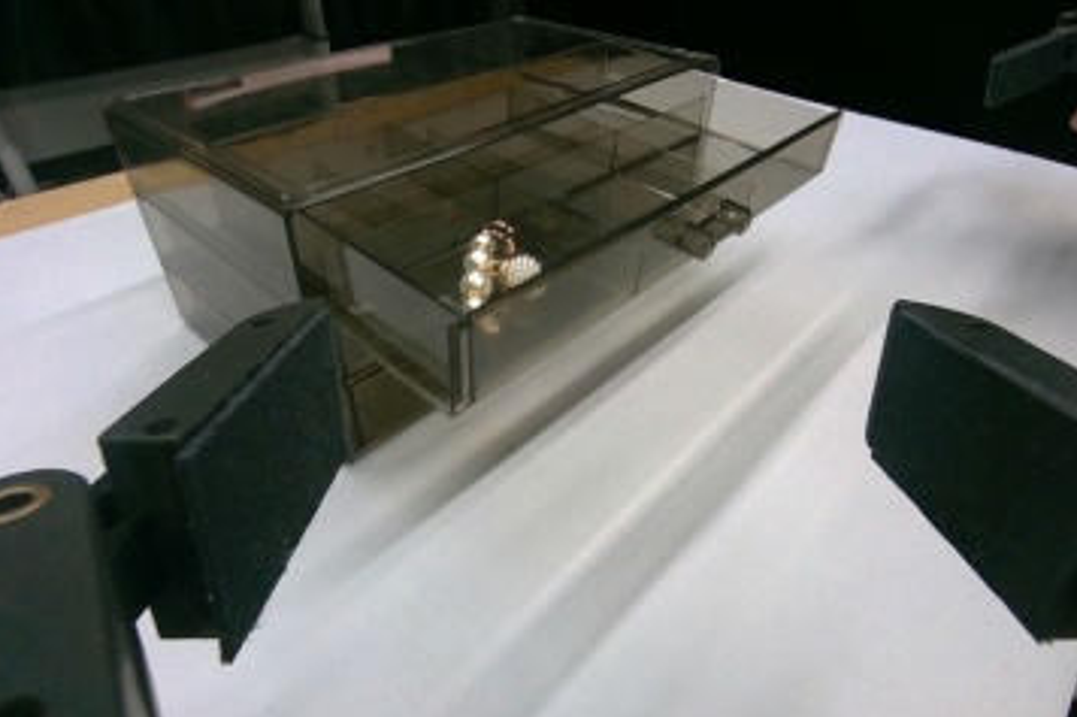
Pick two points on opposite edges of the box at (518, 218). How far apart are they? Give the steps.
Physical size ≈ 29.4 cm
Opposite edges: (173, 290), (828, 154)
Size in the image = √((828 - 173)² + (290 - 154)²) = 669 px
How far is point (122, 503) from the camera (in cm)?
6.4
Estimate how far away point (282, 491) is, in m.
0.080
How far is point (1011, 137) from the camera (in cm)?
64.7
